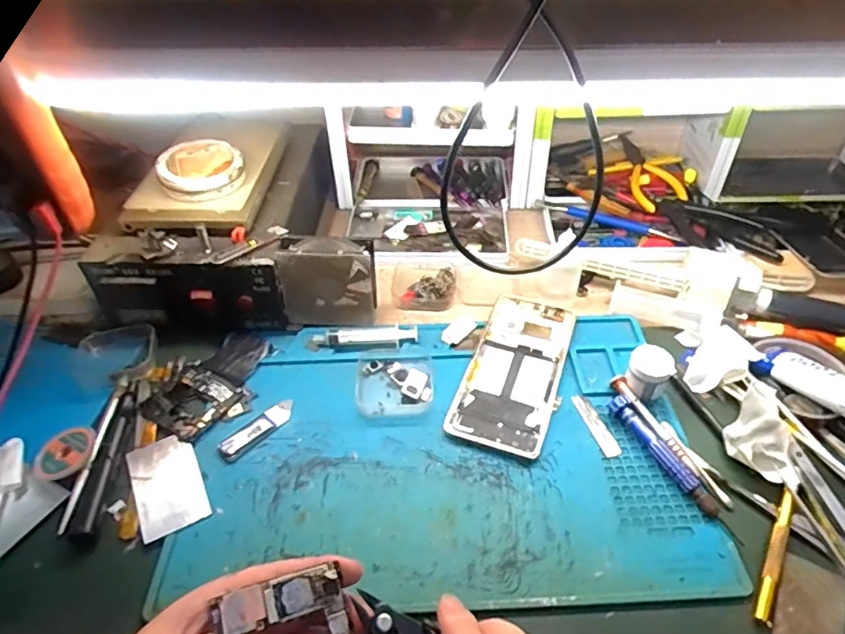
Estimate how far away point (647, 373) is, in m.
0.43
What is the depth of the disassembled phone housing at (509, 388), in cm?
47.6
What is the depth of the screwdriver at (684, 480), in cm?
40.6
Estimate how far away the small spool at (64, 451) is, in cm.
42.3
